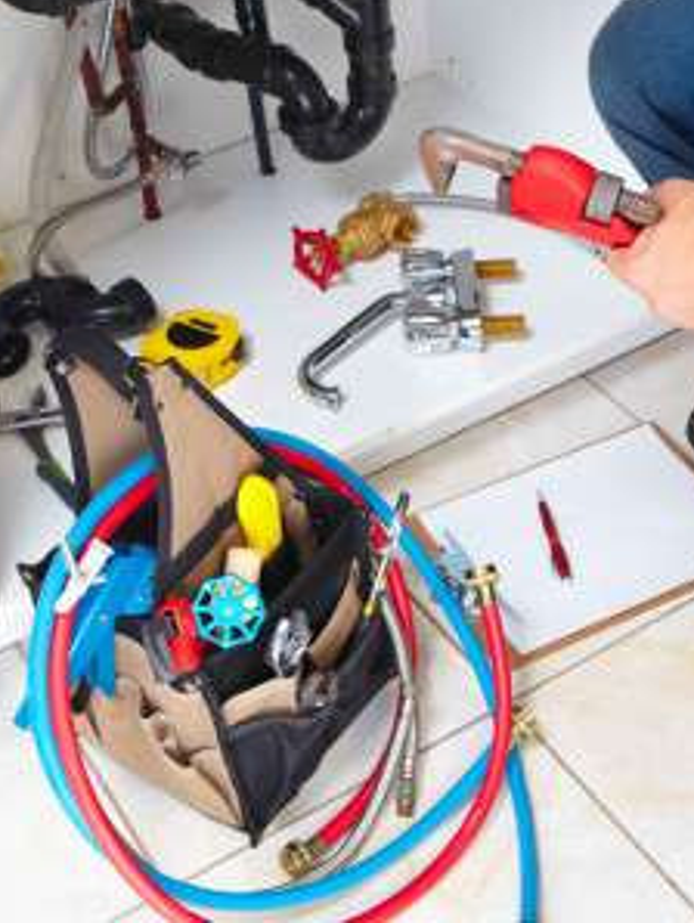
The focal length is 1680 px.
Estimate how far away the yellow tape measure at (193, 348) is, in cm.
161.8
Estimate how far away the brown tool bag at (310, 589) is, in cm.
120.9
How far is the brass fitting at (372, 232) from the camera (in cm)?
176.9
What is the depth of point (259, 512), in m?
1.238
